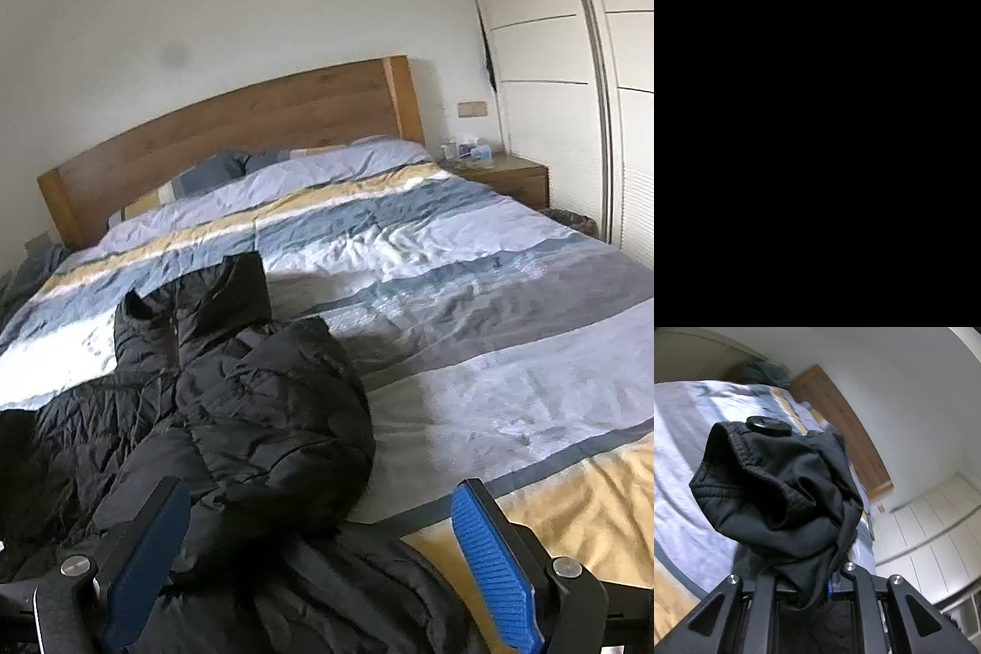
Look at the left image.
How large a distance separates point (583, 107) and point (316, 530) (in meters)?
1.780

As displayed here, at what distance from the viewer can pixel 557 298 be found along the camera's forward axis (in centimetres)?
56.4

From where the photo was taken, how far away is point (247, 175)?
68.15 inches

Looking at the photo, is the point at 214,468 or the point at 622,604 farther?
the point at 214,468

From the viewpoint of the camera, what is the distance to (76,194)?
5.456 ft

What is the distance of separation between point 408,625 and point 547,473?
205mm

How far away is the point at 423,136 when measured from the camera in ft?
6.066

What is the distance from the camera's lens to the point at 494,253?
2.444 ft

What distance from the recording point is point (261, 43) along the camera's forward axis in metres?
1.566

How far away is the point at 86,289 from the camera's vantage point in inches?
47.14

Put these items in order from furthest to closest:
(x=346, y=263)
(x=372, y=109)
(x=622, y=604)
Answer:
1. (x=372, y=109)
2. (x=346, y=263)
3. (x=622, y=604)

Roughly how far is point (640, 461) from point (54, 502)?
2.133 ft

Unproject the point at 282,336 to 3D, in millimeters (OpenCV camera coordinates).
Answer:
(-52, 11, 480)

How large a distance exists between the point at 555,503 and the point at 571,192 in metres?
1.735

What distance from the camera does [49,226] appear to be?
174.1 centimetres

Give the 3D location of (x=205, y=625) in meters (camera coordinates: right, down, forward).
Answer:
(-0.091, 0.217, 0.232)

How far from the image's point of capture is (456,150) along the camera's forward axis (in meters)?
1.873

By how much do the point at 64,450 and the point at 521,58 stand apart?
2.208 m

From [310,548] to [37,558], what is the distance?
0.305 m

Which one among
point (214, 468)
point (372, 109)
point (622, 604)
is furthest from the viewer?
point (372, 109)

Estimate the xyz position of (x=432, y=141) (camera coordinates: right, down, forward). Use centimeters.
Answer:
(54.1, -98.1, 194.0)

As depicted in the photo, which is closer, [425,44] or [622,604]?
[622,604]

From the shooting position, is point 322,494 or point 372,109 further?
point 372,109
